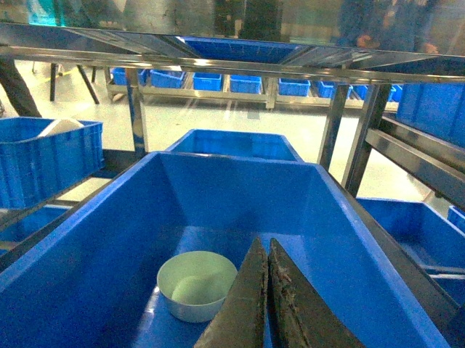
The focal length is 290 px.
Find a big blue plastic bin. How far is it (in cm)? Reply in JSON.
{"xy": [269, 146], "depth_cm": 100.2}
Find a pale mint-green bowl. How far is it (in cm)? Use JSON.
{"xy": [194, 280], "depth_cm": 49.2}
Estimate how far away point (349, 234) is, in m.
0.37
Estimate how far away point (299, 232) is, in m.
0.65
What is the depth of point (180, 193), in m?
0.64
